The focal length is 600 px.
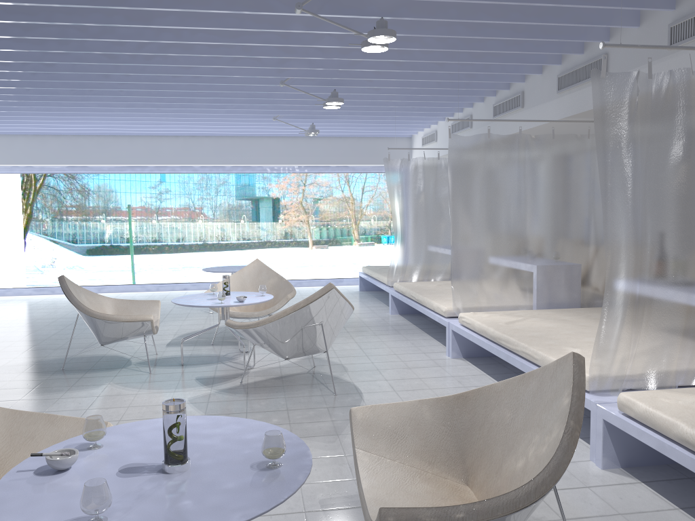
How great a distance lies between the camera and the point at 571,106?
497 cm

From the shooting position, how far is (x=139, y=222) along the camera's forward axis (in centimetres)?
1111

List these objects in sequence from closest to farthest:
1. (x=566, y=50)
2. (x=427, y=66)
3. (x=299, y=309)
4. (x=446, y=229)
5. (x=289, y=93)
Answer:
(x=299, y=309), (x=566, y=50), (x=427, y=66), (x=289, y=93), (x=446, y=229)

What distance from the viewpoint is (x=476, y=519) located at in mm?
1513

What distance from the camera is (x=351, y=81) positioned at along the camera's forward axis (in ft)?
19.3

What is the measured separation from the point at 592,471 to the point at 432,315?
273 centimetres

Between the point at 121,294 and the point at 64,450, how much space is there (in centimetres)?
810

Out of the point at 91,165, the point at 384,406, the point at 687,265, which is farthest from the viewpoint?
the point at 91,165

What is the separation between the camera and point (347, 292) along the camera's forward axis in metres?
9.22

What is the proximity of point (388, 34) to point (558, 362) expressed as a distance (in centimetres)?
225

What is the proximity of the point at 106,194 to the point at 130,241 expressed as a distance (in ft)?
3.09

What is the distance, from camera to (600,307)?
16.6 ft

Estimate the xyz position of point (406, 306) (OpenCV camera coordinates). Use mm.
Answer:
(703, 557, 7206)

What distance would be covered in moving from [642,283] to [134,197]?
9.85 m

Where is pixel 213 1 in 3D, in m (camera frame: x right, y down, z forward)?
(-0.81, -1.57, 3.64)

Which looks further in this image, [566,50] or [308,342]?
[566,50]

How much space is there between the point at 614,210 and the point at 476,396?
1.21m

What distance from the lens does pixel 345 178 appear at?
11.6 meters

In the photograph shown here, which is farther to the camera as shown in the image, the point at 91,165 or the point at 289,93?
the point at 91,165

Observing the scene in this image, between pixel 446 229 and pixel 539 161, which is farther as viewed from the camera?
pixel 446 229

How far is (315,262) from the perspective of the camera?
11672 mm

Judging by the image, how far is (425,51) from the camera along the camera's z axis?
4926 mm

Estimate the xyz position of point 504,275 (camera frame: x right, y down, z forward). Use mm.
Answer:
(1325, 129, 5074)
